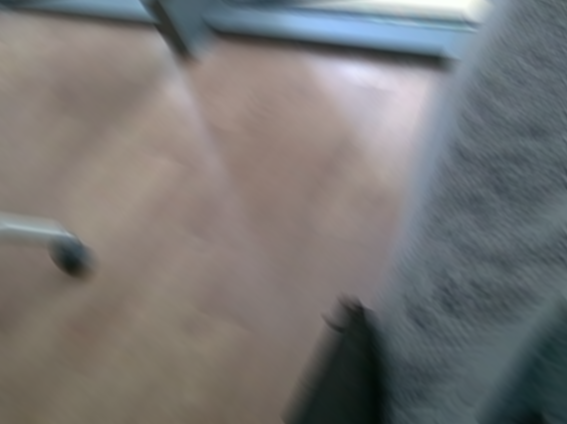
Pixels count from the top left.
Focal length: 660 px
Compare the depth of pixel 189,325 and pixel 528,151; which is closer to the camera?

pixel 528,151

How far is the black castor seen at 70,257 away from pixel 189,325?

28.1 cm

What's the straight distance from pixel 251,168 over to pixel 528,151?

110.6 cm

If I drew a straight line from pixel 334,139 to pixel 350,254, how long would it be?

25.1 cm

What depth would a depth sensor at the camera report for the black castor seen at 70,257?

116.9 cm

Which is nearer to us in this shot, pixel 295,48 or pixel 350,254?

pixel 350,254

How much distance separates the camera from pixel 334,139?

116.2 cm

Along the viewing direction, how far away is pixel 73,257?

117.1 cm

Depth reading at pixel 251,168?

119.3 cm

